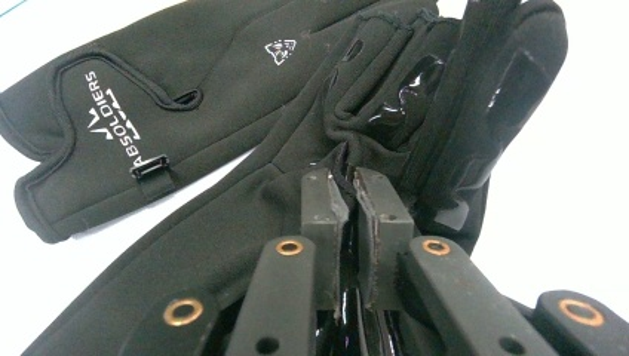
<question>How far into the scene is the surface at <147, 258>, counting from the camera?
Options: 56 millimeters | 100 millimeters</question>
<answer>100 millimeters</answer>
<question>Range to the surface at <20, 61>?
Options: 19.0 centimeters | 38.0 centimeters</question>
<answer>19.0 centimeters</answer>
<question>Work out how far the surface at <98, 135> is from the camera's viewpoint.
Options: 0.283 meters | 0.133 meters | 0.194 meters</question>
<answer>0.133 meters</answer>
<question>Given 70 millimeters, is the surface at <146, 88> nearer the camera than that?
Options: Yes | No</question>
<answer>No</answer>
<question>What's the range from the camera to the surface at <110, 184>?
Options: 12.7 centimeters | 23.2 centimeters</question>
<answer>12.7 centimeters</answer>
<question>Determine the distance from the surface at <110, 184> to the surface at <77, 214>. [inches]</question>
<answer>0.6 inches</answer>
